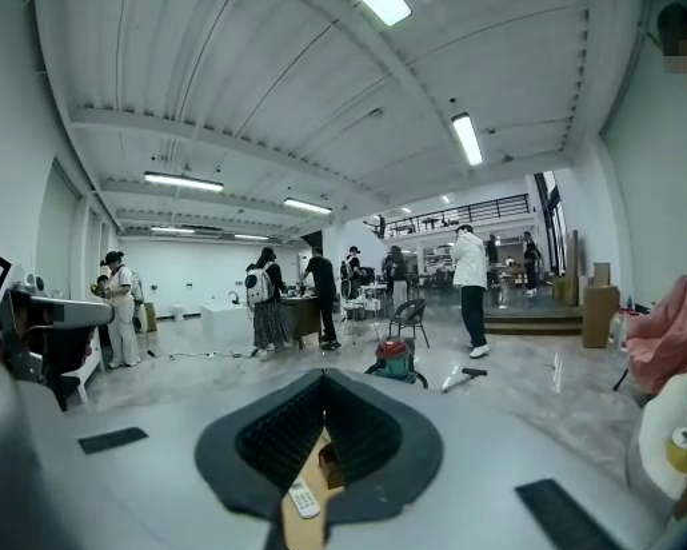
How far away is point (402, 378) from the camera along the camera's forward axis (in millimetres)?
1707

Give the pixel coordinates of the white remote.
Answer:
[303, 499]

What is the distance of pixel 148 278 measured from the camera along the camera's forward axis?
4233 millimetres

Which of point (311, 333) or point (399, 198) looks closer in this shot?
point (311, 333)

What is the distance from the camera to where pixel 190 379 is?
1725 millimetres

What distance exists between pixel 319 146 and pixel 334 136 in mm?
276

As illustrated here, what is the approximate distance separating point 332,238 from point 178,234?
15.097ft

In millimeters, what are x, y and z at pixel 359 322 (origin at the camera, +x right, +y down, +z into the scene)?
(373, 1082, 4557)

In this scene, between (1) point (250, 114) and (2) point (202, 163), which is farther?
(2) point (202, 163)

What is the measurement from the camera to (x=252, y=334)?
3615mm

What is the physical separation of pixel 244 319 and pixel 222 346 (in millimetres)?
729

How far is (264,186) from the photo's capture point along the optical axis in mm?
3474

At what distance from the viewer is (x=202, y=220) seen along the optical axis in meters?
4.49

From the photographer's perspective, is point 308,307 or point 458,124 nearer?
point 458,124

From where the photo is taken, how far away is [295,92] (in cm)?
153.3

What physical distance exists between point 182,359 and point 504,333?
189.51 inches

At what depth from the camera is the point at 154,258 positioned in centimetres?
435.2

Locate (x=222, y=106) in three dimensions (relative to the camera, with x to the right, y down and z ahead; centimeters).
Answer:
(-122.3, -176.5, 147.9)

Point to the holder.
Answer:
[328,462]
